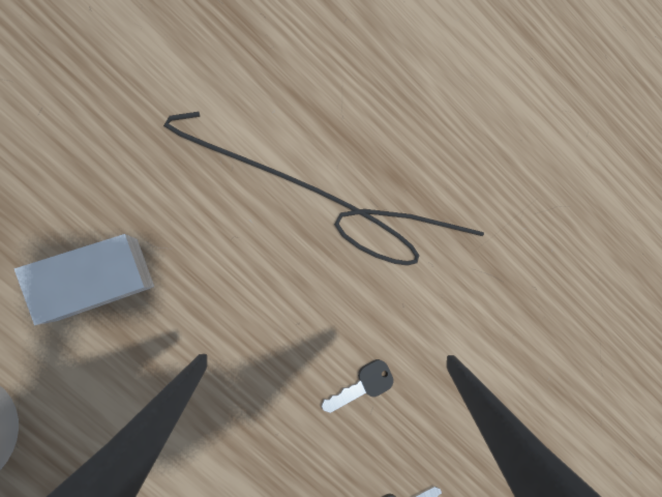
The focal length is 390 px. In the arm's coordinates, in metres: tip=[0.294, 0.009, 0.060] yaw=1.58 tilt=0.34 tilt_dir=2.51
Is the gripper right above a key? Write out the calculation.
Key: pixel (363, 385)
Spot straight below the gripper: (298, 333)
Error right in the image ≈ 0.039 m
Error up in the image ≈ -0.030 m
Image right, in the arm's axes = (cos(yaw), sin(yaw)) = (cos(1.58), sin(1.58)) = (-0.009, 1.000)
Image up, in the arm's axes = (-sin(yaw), cos(yaw)) = (-1.000, -0.009)
Move = error right × image right + error up × image up = 0.039 × (-0.009, 1.000) + (-0.030) × (-1.000, -0.009) = (0.030, 0.039) m
New position = tip + move = (0.294, 0.009) + (0.030, 0.039) = (0.324, 0.048) m
Distance to move = √(0.030² + 0.039²) = 0.049 m
Lined up (within 0.02 m)? 0.049 ≥ 0.02, so no
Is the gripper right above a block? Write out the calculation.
Block: pixel (84, 279)
Spot straight below the gripper: (298, 333)
Error right in the image ≈ -0.108 m
Error up in the image ≈ 0.031 m
Image right, in the arm's axes = (cos(yaw), sin(yaw)) = (cos(1.58), sin(1.58)) = (-0.009, 1.000)
Image up, in the arm's axes = (-sin(yaw), cos(yaw)) = (-1.000, -0.009)
Move = error right × image right + error up × image up = -0.108 × (-0.009, 1.000) + 0.031 × (-1.000, -0.009) = (-0.030, -0.108) m
New position = tip + move = (0.294, 0.009) + (-0.030, -0.108) = (0.264, -0.099) m
Distance to move = √((-0.030)² + (-0.108)²) = 0.112 m
Lined up (within 0.02 m)? 0.112 ≥ 0.02, so no
